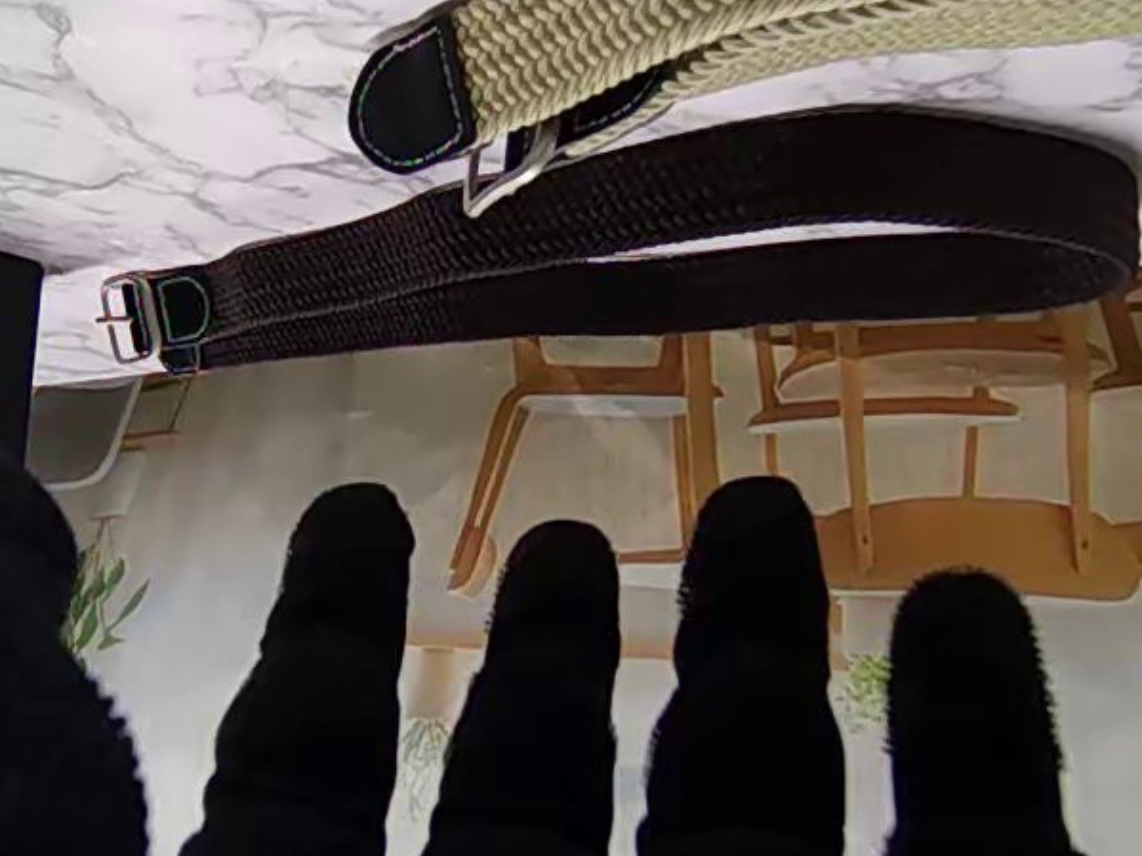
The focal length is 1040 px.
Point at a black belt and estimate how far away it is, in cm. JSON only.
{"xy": [416, 275], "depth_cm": 38.0}
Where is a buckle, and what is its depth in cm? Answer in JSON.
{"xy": [536, 161], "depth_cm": 25.7}
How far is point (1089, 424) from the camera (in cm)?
61.0
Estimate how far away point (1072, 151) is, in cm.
30.3
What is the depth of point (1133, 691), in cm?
56.6
